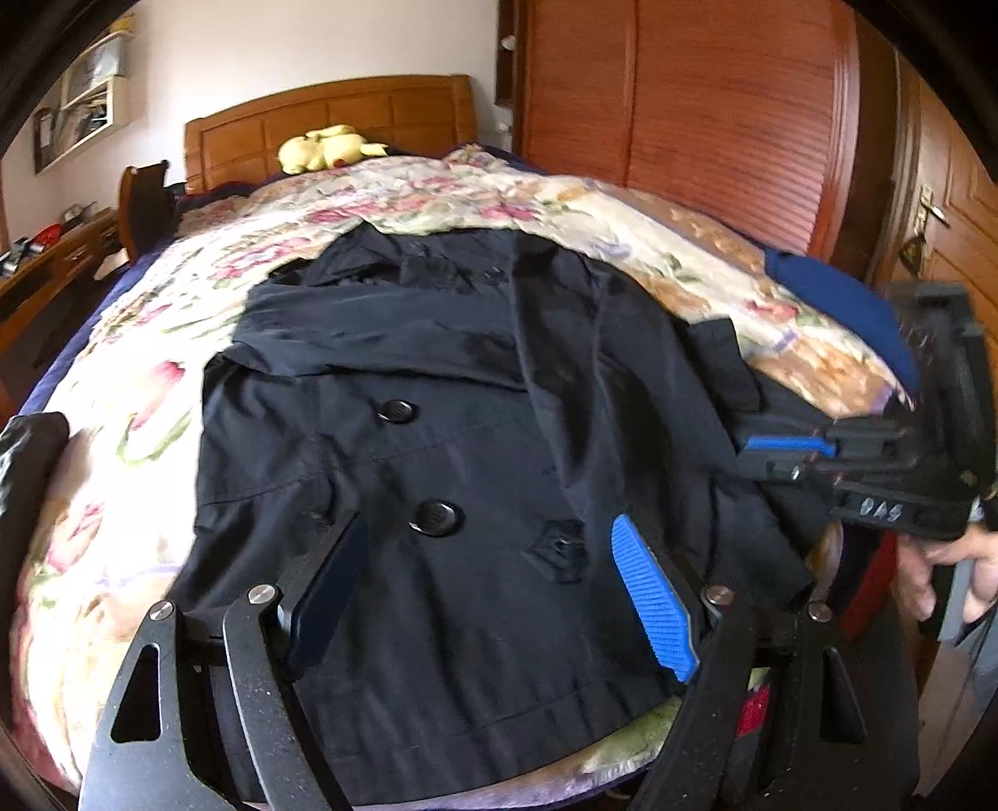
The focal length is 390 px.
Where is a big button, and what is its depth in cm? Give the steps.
Location: (437, 515)
Endpoints: (415, 511), (460, 526)
Span in the image = sqrt((460 - 415)^2 + (526 - 511)^2) = 47 px
Actual span: about 2.3 cm
Depth = focal length * actual span / span in the image = 390 * 2.3 / 47 = 19.1 cm
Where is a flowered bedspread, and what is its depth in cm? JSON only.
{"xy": [624, 211], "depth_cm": 64.2}
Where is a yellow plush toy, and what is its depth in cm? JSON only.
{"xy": [324, 147], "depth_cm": 113.9}
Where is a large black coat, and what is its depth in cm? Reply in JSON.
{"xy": [449, 450], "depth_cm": 22.1}
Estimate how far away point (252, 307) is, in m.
0.340
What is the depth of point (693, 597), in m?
0.070
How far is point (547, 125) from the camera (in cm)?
115.7
